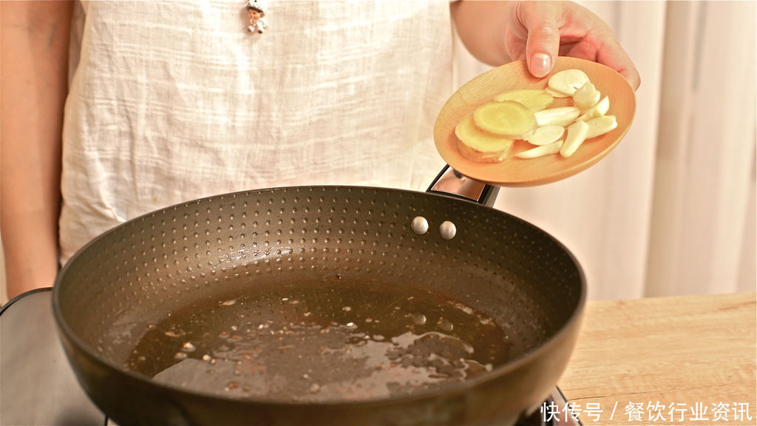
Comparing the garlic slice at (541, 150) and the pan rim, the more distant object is the garlic slice.
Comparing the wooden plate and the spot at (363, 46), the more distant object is the spot at (363, 46).
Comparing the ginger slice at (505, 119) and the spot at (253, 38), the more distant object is the spot at (253, 38).
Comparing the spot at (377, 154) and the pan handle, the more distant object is the spot at (377, 154).
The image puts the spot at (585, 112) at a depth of 72.9 cm.
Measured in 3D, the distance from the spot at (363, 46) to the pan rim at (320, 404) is 47.7 cm.
